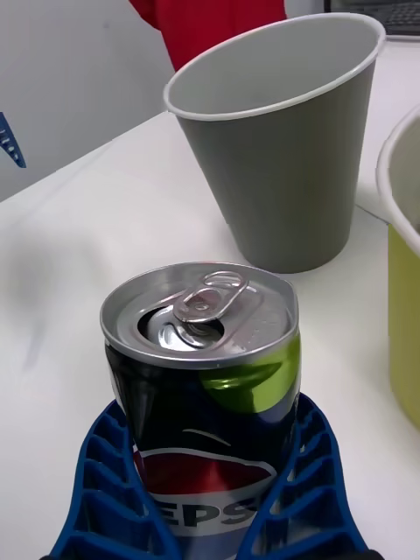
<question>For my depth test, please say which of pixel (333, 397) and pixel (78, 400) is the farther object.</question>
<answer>Pixel (78, 400).</answer>
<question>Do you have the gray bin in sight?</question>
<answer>Yep.</answer>
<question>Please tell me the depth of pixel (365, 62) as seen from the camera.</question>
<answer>10.5 inches.</answer>
